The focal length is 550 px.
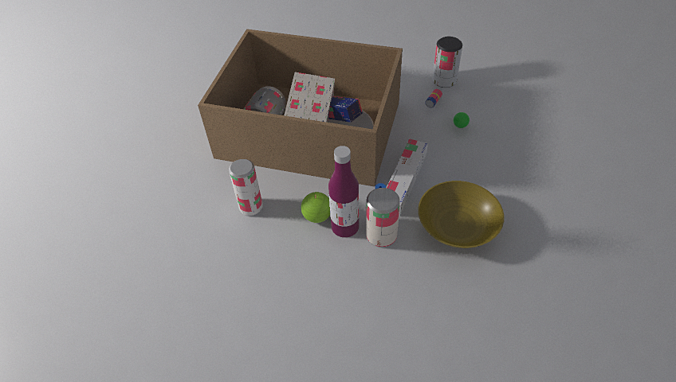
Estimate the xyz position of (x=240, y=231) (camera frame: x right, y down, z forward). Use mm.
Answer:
(-212, 89, 1191)

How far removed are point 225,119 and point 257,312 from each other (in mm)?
434

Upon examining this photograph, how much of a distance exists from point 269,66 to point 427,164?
1.638 feet

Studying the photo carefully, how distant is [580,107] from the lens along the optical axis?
1.410 meters

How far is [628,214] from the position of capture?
118.6 cm

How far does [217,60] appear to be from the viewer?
159.4 cm

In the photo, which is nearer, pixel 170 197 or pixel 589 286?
pixel 589 286

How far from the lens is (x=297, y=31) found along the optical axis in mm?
1677

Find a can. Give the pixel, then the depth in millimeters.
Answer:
[446, 61], 1412 millimeters

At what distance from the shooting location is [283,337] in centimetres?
102.9

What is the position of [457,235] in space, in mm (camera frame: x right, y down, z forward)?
(253, 93, 1161)

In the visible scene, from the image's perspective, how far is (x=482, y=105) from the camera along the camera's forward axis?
1429mm

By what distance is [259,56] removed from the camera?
4.718 ft

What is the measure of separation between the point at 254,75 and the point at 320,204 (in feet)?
1.647

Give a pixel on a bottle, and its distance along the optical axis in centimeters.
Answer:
(343, 196), 106.7 centimeters

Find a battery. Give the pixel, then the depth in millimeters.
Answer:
(434, 98), 1417 millimeters

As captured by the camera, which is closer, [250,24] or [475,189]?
[475,189]

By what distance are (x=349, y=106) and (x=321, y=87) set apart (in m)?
0.091

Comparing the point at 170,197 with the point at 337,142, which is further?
the point at 170,197

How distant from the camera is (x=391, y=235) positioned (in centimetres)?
112.7
